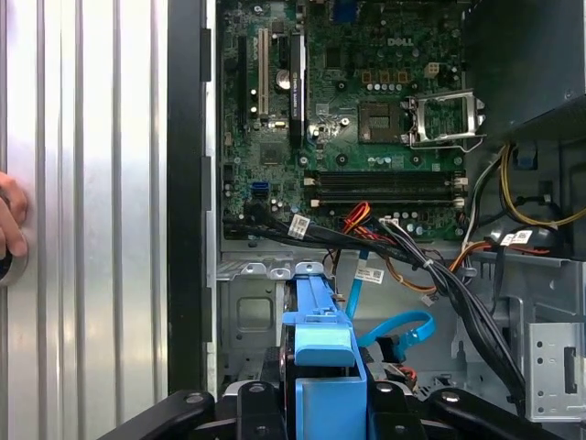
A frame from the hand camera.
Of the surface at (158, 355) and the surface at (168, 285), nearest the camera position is the surface at (168, 285).
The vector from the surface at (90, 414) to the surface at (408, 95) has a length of 464mm.
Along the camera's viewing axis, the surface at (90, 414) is 375mm out.
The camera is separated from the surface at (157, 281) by 378mm.
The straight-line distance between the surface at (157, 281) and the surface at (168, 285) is 189mm.
